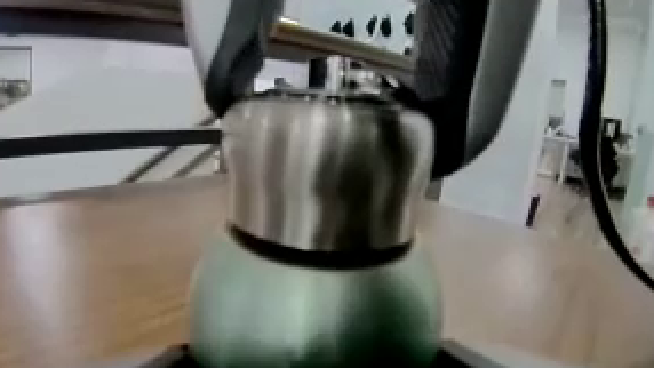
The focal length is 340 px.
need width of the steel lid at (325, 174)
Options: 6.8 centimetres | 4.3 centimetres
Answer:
4.3 centimetres
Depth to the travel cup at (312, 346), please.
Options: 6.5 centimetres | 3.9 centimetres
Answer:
6.5 centimetres
